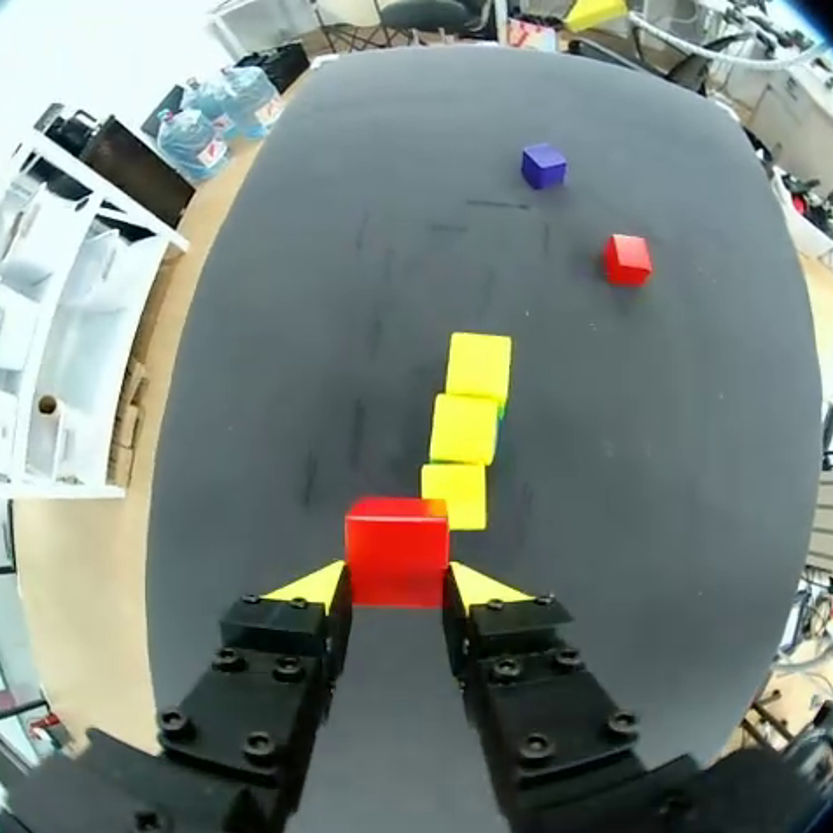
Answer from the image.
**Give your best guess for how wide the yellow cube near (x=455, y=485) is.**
3.0 cm

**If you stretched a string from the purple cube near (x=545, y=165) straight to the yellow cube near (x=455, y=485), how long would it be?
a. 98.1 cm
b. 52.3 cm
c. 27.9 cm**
c

